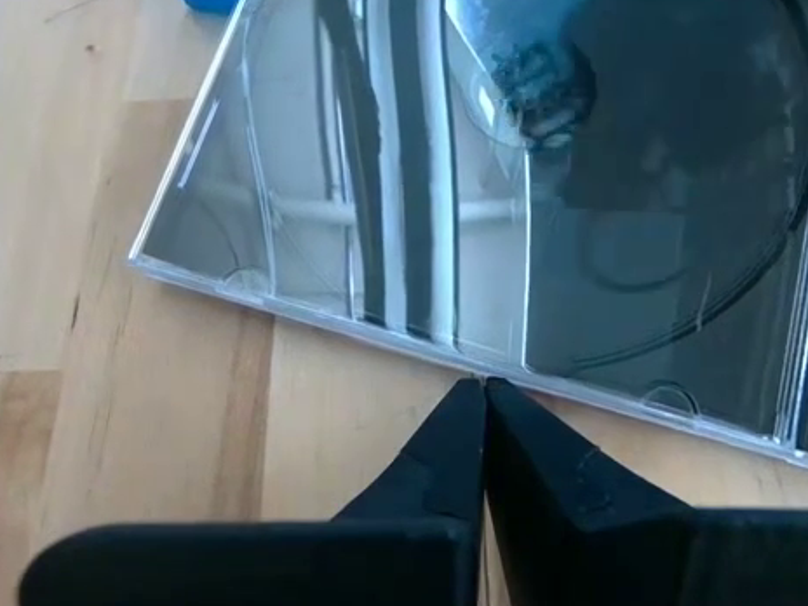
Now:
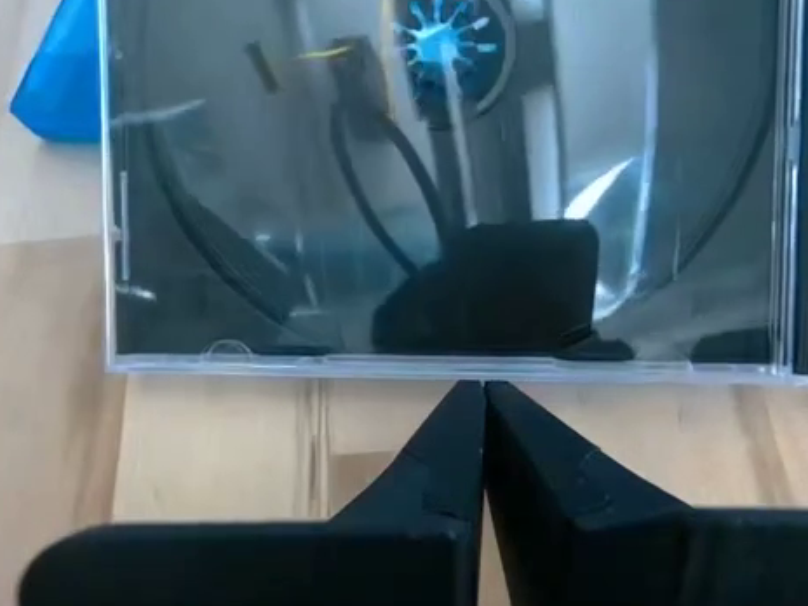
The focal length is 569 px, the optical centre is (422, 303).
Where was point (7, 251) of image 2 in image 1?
[161, 106]
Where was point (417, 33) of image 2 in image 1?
out of view
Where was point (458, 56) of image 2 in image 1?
out of view
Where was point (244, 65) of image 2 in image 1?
out of view
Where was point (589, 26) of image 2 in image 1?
out of view
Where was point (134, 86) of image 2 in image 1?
out of view
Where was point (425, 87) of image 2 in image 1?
out of view
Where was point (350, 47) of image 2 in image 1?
out of view
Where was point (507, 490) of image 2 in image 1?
on the gripper
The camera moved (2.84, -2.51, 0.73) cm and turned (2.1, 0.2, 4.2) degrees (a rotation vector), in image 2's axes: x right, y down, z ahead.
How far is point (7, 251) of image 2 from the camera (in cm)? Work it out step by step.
In image 1: (161, 106)
Lens distortion: small
Without the rotation = (161, 106) rotated by (-2.1, -0.2, -4.2) degrees = (149, 148)
Shift in x = 149 − 7 = 142 px
Pixels from centre = 149 − 422 = -273 px
Depth = (focal length × move right − pixels from centre × move ahead) ÷ shift = (569 × 2.84 − (-273) × 0.73) ÷ 142 = (1615.96 − (-199.29)) ÷ 142 = 1815.25 ÷ 142 = 12.8 cm
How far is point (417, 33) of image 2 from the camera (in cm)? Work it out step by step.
In image 1: out of view, so can't triangulate
Depth ≈ 10.6 cm
